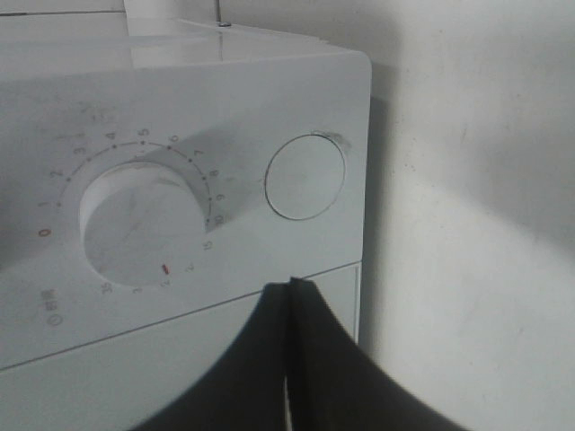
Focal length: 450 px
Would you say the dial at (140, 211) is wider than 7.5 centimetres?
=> no
